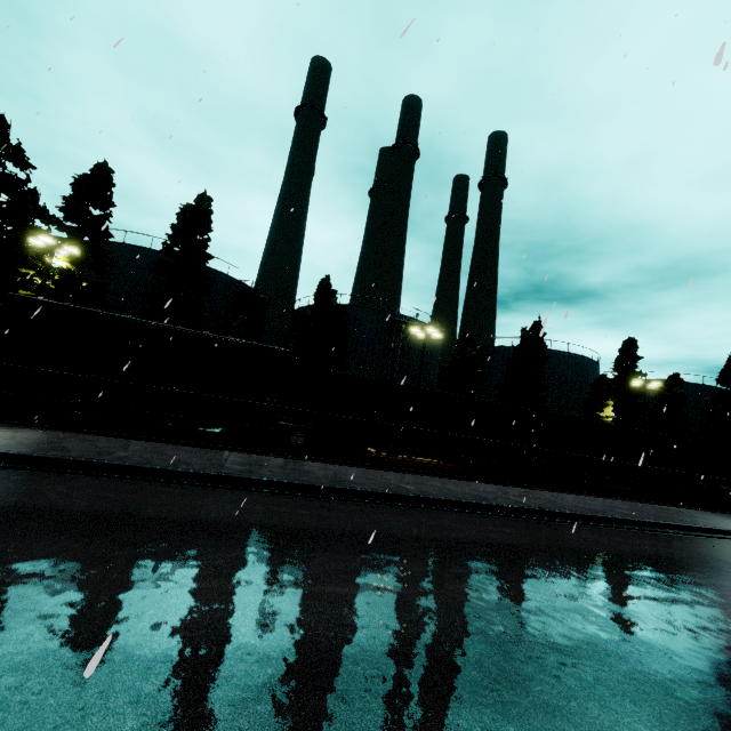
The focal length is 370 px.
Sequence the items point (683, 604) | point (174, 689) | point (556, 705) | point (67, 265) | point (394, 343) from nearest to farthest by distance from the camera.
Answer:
point (174, 689) < point (556, 705) < point (683, 604) < point (67, 265) < point (394, 343)

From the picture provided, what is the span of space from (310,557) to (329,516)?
2642 mm

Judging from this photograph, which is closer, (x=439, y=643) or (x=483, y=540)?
(x=439, y=643)

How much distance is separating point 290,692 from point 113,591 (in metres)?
2.38

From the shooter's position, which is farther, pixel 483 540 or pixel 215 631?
pixel 483 540

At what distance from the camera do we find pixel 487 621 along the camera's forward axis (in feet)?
15.0

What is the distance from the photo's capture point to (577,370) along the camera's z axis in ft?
138

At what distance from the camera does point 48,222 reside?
31.4 m

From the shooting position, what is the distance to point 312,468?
540 inches

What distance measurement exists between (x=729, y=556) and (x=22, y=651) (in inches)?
636

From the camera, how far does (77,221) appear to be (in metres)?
22.9

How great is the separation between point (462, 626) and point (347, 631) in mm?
1451

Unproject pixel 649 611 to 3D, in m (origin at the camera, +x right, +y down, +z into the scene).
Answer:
(4.45, 3.86, 5.73)

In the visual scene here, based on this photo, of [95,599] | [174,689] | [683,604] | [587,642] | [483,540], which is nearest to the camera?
[174,689]

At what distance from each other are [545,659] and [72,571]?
5391mm

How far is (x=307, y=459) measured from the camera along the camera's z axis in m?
17.1

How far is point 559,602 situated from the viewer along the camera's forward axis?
554 cm

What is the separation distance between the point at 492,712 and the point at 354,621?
1.58m

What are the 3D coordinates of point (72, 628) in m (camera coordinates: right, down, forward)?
(-2.61, 2.35, 3.26)

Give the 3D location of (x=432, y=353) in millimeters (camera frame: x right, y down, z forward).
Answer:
(7312, -1312, 40000)

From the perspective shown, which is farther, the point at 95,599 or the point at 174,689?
the point at 95,599

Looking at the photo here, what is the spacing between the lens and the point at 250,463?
12.7 metres

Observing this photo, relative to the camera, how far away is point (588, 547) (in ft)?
30.5
